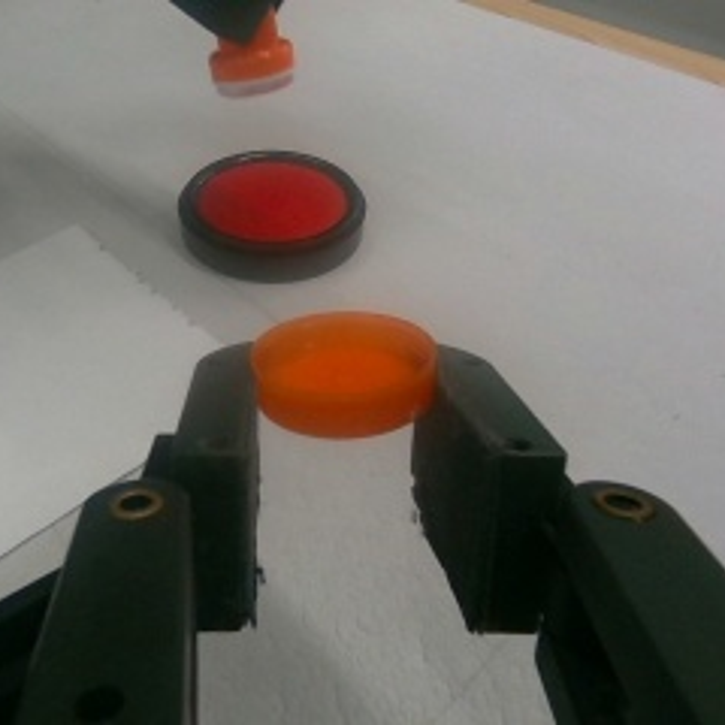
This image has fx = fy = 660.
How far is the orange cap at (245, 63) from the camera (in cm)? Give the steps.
True size ≈ 2.5 cm
Edges: (212, 80), (288, 42)
Apparent size = sqrt((288 - 212)^2 + (80 - 42)^2) = 85 px
Depth = focal length * true size / apparent size = 660 * 2.5 / 85 = 19.4 cm
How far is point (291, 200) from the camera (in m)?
0.24
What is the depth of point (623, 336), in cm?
21.0
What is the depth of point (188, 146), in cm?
29.3
